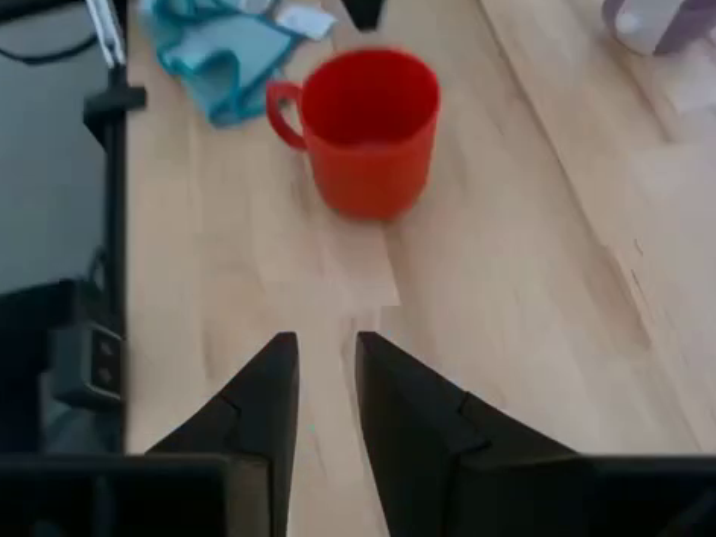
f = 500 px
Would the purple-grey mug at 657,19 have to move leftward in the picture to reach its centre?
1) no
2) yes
2
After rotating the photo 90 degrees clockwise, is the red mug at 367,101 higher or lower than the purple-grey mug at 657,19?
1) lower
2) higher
2
